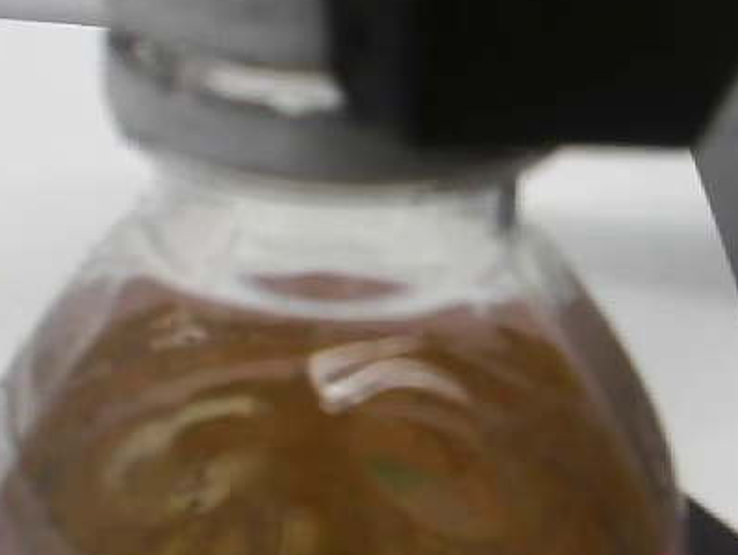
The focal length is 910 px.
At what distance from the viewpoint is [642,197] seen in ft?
1.468

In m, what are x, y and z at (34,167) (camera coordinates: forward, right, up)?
(0.440, -0.166, 0.054)

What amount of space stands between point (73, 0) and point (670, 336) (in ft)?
1.498

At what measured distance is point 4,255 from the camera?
37.6cm

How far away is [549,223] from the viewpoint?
0.423m

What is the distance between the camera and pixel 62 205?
0.412m

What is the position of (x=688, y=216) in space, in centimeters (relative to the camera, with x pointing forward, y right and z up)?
(43.5, 14.6, 2.9)

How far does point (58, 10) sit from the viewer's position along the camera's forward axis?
61.2 centimetres

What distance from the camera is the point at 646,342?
1.161 ft

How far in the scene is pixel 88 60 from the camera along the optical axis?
1.832 feet

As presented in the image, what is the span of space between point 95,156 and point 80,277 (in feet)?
0.359

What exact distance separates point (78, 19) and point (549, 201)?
36.5 centimetres

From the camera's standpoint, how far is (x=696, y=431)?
0.313 m

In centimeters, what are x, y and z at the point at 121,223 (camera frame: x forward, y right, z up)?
(39.9, -11.0, 2.4)

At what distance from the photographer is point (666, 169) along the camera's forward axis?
472mm
